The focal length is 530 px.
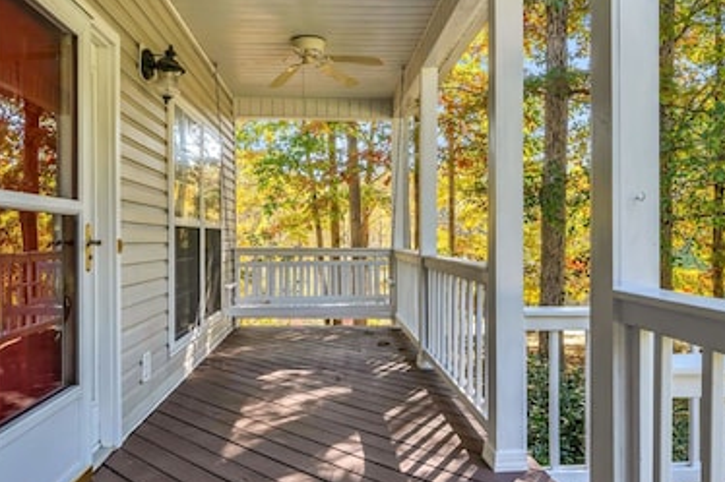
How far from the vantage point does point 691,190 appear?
424 centimetres

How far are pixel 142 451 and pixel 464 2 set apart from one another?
3.02 m

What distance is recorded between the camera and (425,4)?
3.65m

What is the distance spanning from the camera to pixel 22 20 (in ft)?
6.09

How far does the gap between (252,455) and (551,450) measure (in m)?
1.42

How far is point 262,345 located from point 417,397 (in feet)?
6.69

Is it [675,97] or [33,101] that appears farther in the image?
[675,97]

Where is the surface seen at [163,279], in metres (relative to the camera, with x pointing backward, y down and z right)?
(-3.42, 0.26, -1.33)

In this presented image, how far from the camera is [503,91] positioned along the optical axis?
2.45 m

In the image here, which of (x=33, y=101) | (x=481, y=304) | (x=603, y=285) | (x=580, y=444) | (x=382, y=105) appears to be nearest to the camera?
(x=603, y=285)

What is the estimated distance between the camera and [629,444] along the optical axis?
4.72ft

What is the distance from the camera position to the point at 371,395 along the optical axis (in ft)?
11.3

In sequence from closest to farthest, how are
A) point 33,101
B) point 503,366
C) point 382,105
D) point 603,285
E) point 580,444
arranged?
point 603,285
point 33,101
point 503,366
point 580,444
point 382,105

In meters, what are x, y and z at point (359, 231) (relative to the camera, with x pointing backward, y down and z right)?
(-10.17, -0.18, -0.09)

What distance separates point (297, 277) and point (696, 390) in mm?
4813

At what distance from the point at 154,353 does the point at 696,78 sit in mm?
4525

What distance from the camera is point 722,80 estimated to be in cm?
396

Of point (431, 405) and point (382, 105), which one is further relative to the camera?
point (382, 105)

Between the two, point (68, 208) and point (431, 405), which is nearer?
point (68, 208)

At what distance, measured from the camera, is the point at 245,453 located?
2518mm

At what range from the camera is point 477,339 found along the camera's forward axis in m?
3.04

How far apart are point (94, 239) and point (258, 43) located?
2.64 meters

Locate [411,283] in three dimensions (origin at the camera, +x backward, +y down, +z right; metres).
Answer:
(-5.24, 0.42, 0.47)
